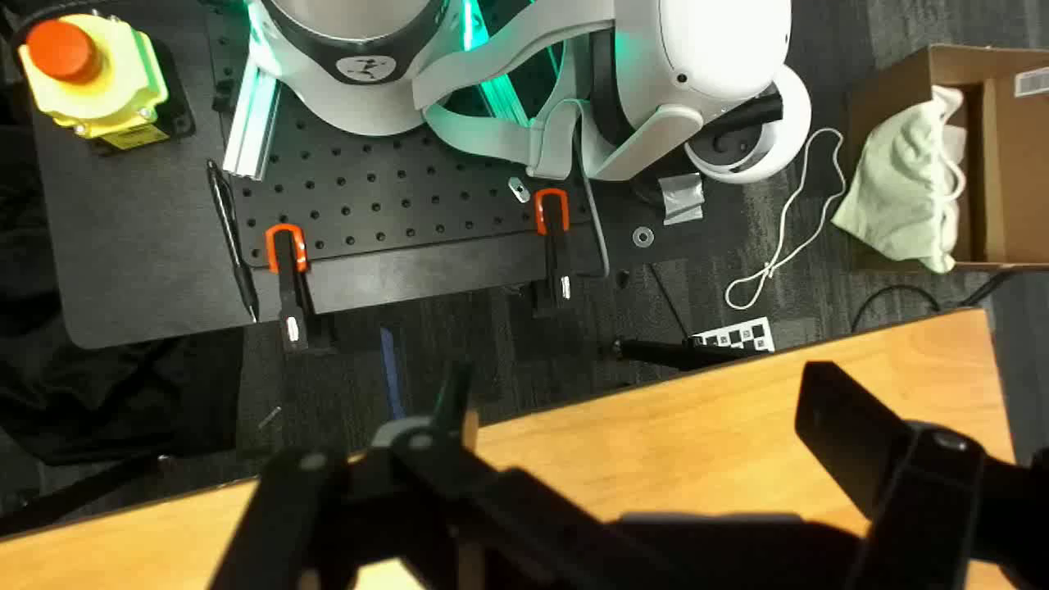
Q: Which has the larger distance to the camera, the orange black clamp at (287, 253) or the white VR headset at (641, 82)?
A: orange black clamp
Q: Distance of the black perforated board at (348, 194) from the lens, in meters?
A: 0.512
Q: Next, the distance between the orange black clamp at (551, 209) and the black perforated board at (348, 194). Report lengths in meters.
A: 0.174
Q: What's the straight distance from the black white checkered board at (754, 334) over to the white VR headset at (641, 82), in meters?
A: 1.286
